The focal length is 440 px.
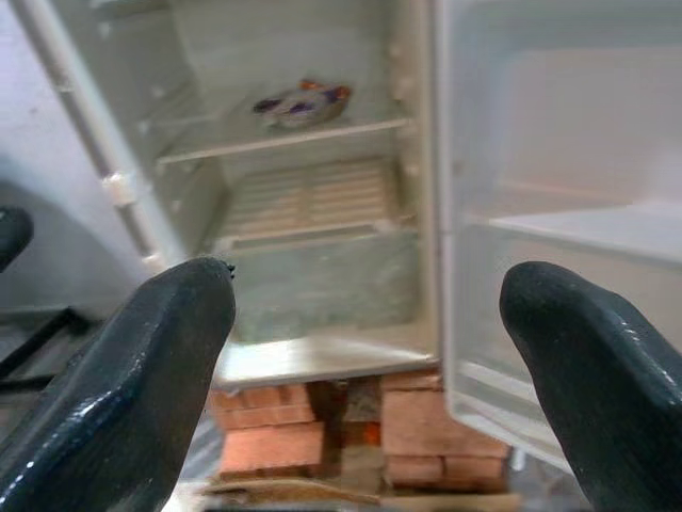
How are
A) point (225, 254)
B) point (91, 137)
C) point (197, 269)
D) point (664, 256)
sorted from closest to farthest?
1. point (197, 269)
2. point (664, 256)
3. point (91, 137)
4. point (225, 254)

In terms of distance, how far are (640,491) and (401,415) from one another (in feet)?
2.435

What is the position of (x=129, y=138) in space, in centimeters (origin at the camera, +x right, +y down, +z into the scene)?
(-29.0, -15.8, 59.0)

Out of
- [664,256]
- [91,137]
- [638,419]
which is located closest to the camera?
[638,419]

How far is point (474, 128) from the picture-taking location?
1.365 ft

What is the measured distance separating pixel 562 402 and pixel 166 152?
2.229 ft

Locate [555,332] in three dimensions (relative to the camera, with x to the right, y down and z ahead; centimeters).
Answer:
(3.9, 1.4, 8.1)

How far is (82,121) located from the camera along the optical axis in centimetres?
52.9

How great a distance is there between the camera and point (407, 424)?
0.748m

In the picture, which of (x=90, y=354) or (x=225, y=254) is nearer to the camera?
(x=90, y=354)

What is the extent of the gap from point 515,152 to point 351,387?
0.731 meters

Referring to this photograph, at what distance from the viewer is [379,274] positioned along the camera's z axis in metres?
0.788

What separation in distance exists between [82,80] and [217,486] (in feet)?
2.439

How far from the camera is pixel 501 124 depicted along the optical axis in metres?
0.435

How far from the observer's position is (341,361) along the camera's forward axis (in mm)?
809

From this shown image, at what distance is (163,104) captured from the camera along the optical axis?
0.692m

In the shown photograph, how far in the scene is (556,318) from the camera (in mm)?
80

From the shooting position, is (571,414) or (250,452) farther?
(250,452)

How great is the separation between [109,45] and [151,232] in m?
0.249

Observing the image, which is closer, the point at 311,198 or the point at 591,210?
the point at 591,210

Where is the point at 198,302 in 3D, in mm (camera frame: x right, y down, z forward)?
(-26, 9, 79)

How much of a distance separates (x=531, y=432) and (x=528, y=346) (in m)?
0.553

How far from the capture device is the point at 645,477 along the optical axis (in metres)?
0.061
